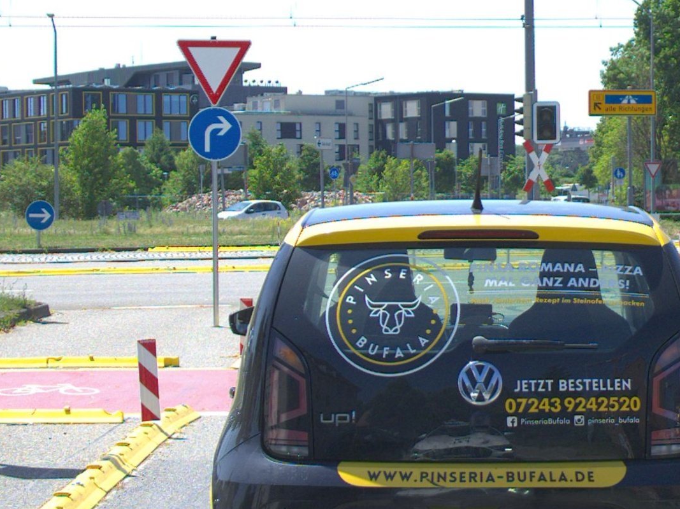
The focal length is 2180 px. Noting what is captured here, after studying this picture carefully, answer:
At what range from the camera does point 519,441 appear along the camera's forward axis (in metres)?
6.12

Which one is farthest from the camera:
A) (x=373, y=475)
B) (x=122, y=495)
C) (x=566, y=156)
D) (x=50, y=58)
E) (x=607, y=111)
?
(x=607, y=111)

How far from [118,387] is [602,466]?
36.7 feet

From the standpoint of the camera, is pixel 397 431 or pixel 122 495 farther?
pixel 122 495

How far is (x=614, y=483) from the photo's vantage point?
6.11 meters

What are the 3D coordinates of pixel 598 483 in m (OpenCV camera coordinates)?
(0.72, 0.64, 6.12)

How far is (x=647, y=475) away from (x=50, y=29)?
785 cm

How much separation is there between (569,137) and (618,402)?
45.7 metres

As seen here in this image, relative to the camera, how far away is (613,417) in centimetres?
605

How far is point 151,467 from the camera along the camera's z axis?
12.0 metres

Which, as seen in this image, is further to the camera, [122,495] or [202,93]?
[202,93]

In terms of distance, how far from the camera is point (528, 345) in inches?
264

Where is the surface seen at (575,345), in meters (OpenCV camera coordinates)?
(0.72, 0.28, 6.68)

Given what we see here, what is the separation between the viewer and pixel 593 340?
22.1 feet

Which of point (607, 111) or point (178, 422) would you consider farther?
point (607, 111)

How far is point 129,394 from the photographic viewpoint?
16409 mm

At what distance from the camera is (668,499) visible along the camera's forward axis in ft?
19.9

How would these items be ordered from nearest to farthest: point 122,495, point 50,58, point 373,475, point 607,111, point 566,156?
point 373,475 → point 122,495 → point 50,58 → point 566,156 → point 607,111

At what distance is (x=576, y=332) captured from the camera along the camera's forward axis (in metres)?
6.77

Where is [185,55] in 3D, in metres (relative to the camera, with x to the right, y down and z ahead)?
(-1.73, -2.22, 24.62)

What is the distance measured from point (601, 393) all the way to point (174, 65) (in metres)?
18.9

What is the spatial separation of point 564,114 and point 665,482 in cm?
4575

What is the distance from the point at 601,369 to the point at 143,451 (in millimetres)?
6396
